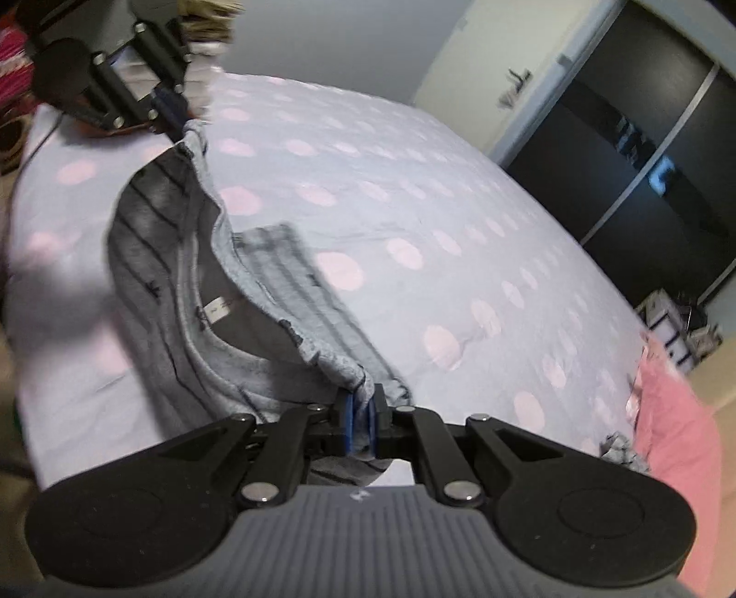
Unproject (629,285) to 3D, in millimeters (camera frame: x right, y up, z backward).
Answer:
(1792, 152, -1784)

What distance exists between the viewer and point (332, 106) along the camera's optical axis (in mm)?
1024

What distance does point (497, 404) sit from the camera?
0.466 m

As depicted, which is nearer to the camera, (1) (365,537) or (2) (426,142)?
(1) (365,537)

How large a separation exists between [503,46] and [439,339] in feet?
8.406

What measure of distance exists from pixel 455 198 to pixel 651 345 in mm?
918

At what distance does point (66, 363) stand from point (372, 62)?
245.8cm

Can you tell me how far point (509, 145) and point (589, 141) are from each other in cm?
60.0

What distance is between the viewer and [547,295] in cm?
78.6

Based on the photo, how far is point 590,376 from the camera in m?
0.652

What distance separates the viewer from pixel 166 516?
1.73 inches

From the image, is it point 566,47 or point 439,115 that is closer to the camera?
point 566,47

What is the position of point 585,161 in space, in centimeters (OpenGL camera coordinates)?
(151.5, 98.6, -180.3)

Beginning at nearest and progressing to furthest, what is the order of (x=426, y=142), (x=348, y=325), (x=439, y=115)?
(x=348, y=325) < (x=426, y=142) < (x=439, y=115)

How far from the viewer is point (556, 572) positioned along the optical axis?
0.106 ft

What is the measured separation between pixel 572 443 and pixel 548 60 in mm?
2477

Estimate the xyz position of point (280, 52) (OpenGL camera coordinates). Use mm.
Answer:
(-446, 1447, -1520)

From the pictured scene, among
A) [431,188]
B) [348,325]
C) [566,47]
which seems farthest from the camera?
[566,47]

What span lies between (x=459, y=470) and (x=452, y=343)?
0.456 metres

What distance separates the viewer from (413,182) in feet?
2.753

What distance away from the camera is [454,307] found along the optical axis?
0.568 meters

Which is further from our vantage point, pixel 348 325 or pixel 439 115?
pixel 439 115

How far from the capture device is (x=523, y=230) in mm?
1026
